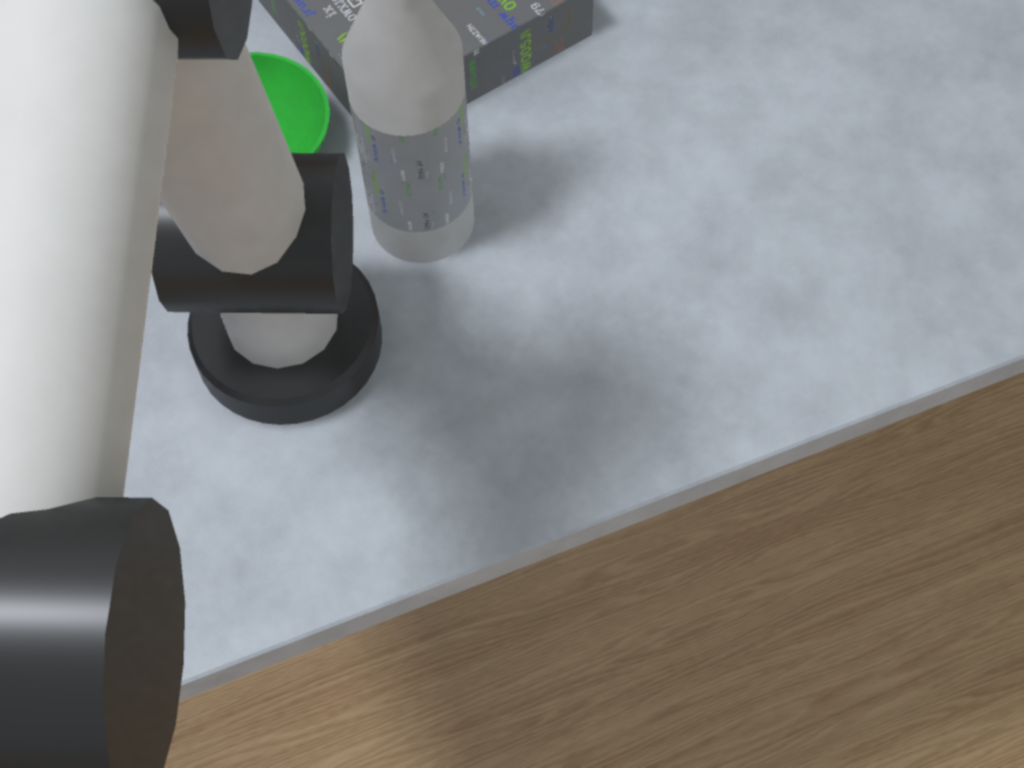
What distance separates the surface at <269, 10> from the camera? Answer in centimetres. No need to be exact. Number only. 119
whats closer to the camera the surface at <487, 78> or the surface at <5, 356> surface at <5, 356>
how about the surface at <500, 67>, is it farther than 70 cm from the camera Yes
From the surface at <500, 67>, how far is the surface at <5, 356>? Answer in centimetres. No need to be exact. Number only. 71
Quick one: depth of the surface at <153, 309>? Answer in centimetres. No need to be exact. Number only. 107
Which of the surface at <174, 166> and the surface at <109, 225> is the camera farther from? surface at <174, 166>
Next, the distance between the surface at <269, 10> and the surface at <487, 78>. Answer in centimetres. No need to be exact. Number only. 19
